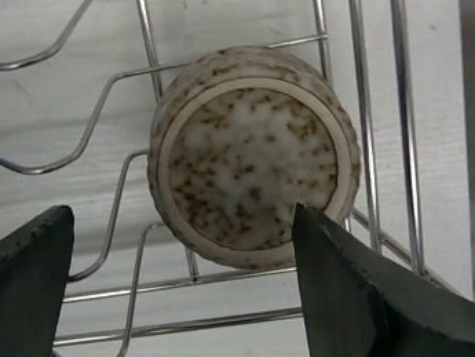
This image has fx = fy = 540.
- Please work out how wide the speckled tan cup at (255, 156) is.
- 6.4 cm
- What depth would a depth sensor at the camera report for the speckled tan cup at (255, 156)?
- 16.3 cm
